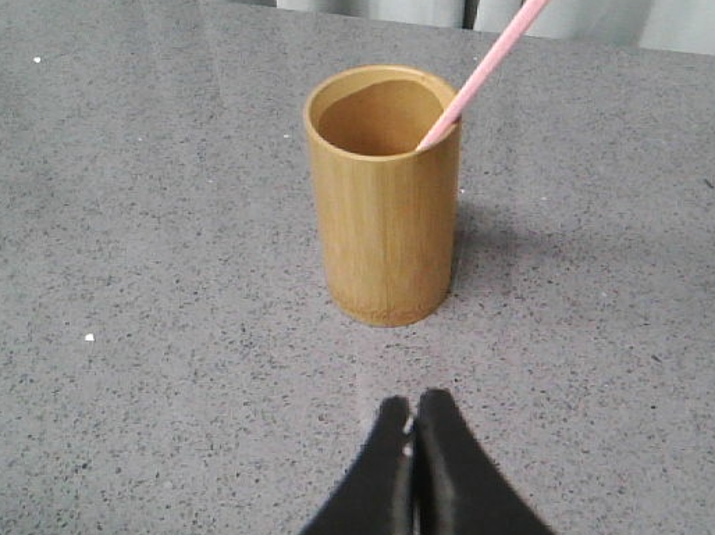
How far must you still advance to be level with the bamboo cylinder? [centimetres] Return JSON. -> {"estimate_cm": 22.1}
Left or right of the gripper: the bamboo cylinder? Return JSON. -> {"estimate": "left"}
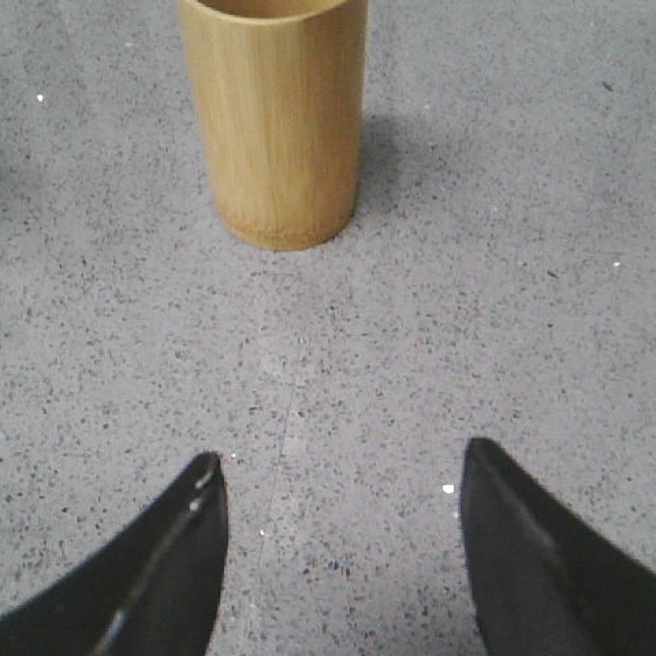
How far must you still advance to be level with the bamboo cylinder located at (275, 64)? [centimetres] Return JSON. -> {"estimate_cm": 18.5}
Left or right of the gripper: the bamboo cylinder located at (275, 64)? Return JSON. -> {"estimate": "left"}
